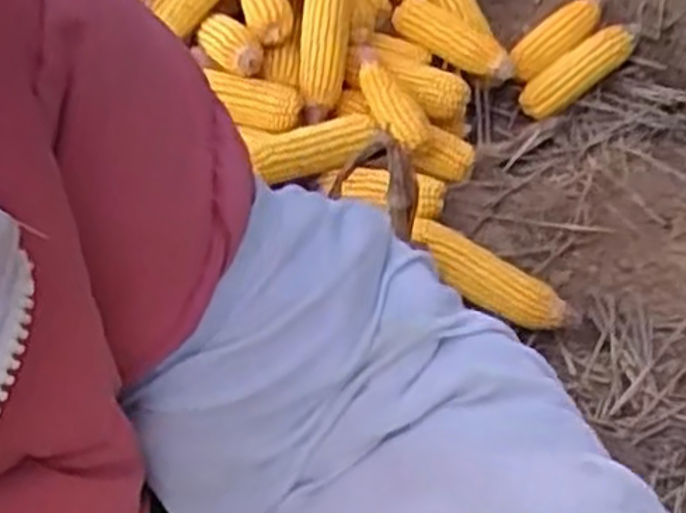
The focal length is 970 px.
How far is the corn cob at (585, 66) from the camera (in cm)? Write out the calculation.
Endpoints: (523, 113), (637, 27)
True span: about 17.9 cm
Span in pixels = sqrt((637 - 523)^2 + (113 - 27)^2) = 143 px
Depth = focal length * true span / span in pixels = 970 * 17.9 / 143 = 121.4 cm
